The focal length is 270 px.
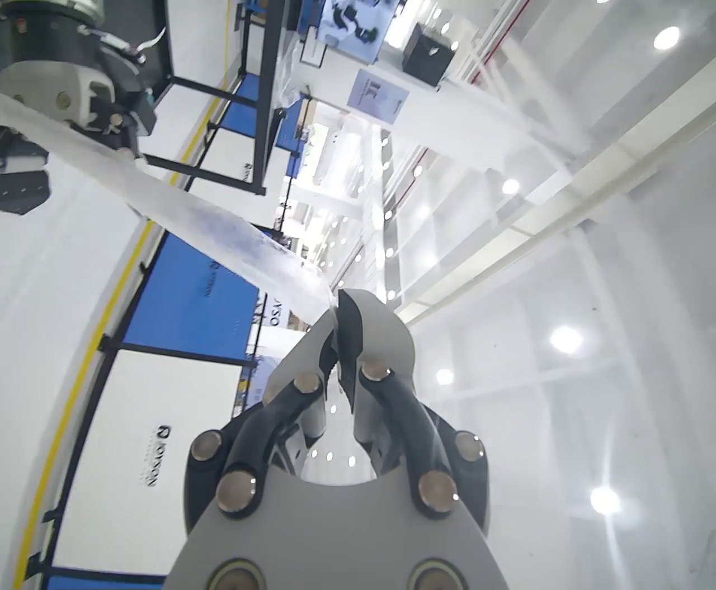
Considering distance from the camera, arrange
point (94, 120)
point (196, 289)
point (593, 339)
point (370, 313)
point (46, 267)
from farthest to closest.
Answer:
point (593, 339) > point (196, 289) > point (46, 267) > point (94, 120) > point (370, 313)

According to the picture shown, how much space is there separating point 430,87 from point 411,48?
0.48m

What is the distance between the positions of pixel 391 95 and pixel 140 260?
3.39 m

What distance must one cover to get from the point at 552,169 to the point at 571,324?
1.85 meters

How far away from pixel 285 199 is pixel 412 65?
2.29 m

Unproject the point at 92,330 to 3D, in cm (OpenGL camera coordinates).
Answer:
(-159.0, -18.5, -165.9)

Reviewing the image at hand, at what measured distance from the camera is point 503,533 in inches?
150.82

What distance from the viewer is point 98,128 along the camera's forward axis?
0.620ft

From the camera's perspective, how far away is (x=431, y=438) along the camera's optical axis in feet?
0.22

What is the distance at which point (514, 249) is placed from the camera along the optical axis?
143.59 inches

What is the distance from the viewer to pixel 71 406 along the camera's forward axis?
5.307 feet

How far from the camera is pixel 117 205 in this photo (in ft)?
5.44

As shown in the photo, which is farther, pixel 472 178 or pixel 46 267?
pixel 472 178

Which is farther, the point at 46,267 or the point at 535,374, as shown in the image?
the point at 535,374

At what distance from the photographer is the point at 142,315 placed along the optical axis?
195.7cm

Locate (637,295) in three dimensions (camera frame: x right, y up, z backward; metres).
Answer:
(3.063, 0.063, -2.632)

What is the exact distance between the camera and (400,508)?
0.185ft
